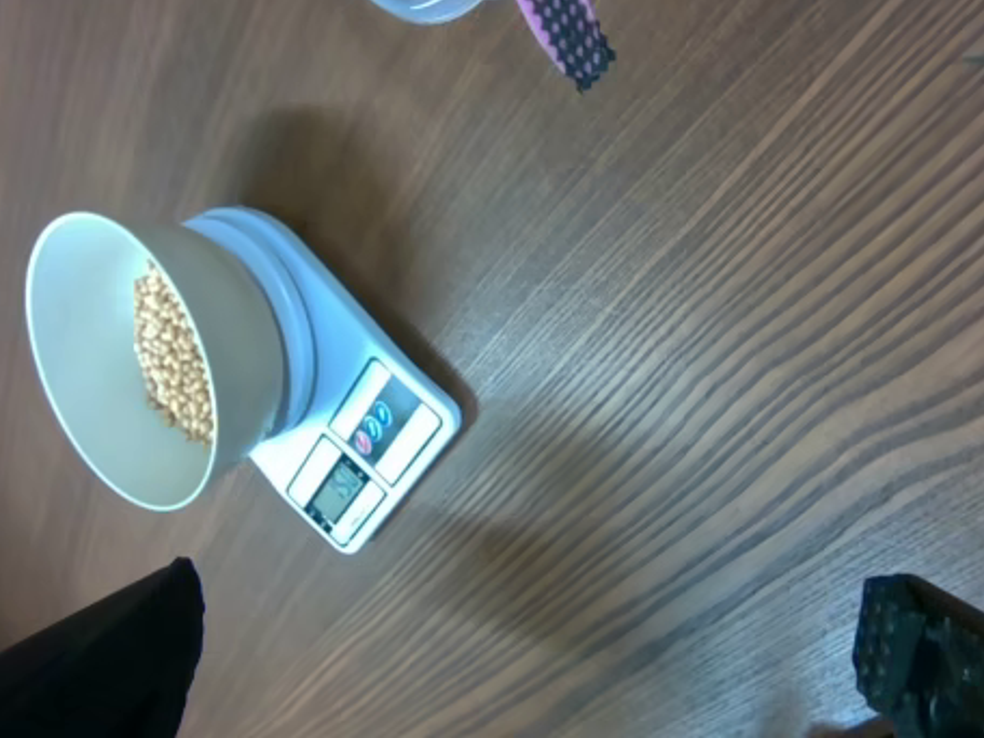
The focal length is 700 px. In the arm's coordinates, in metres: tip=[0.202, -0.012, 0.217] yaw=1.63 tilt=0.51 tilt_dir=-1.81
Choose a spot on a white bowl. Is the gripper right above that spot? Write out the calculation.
White bowl: at (89, 255)
Going straight down, the gripper lands at: (805, 296)
Offset right in the picture ~ -0.379 m
Offset up in the picture ~ -0.004 m
Picture right, in the arm's axes = (cos(yaw), sin(yaw)) = (cos(1.63), sin(1.63)) = (-0.059, 0.998)
Picture up, in the arm's axes = (-sin(yaw), cos(yaw)) = (-0.998, -0.059)
Move = offset right * picture right + offset up * picture up = -0.379 * (-0.059, 0.998) + (-0.004) * (-0.998, -0.059) = (0.026, -0.378) m
Target = tip + move = (0.202, -0.012) + (0.026, -0.378) = (0.228, -0.390) m
Length of the move = sqrt(0.026**2 + (-0.378)**2) = 0.379 m
Lined up (within 0.02 m)? 0.379 >= 0.02, so no
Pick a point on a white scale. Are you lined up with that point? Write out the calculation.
White scale: at (367, 424)
Going straight down, the gripper lands at: (805, 296)
Offset right in the picture ~ -0.231 m
Offset up in the picture ~ -0.099 m
Picture right, in the arm's axes = (cos(yaw), sin(yaw)) = (cos(1.63), sin(1.63)) = (-0.059, 0.998)
Picture up, in the arm's axes = (-sin(yaw), cos(yaw)) = (-0.998, -0.059)
Move = offset right * picture right + offset up * picture up = -0.231 * (-0.059, 0.998) + (-0.099) * (-0.998, -0.059) = (0.112, -0.225) m
Target = tip + move = (0.202, -0.012) + (0.112, -0.225) = (0.314, -0.237) m
Length of the move = sqrt(0.112**2 + (-0.225)**2) = 0.251 m
Lined up (within 0.02 m)? 0.251 >= 0.02, so no
